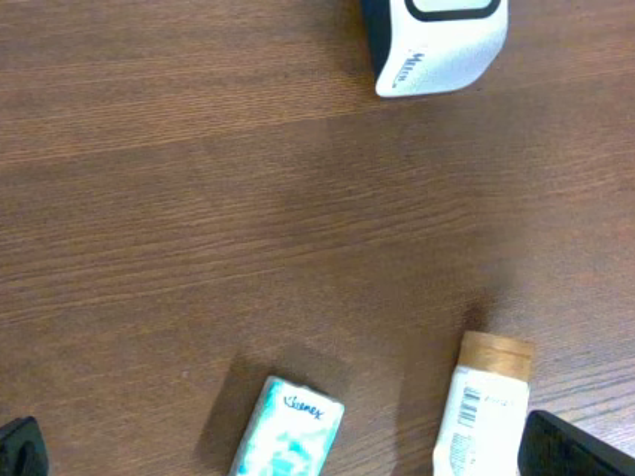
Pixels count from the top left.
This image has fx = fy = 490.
The off-center distance of the white cylindrical bottle from the gripper centerline is 13.6 cm to the right.
Measured along the approach axis, the fingertips are short of the white cylindrical bottle by 18.3 cm.
